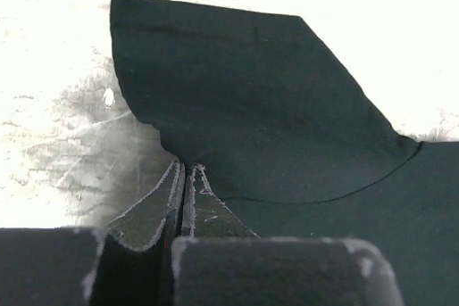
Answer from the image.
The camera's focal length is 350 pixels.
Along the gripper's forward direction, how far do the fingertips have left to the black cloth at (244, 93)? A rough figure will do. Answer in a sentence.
Along where the gripper points, the separation between its tips and the black cloth at (244, 93) is 4 in.
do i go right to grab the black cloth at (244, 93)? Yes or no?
yes
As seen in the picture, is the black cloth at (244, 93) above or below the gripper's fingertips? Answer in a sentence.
The black cloth at (244, 93) appears above the gripper's fingertips in the picture.
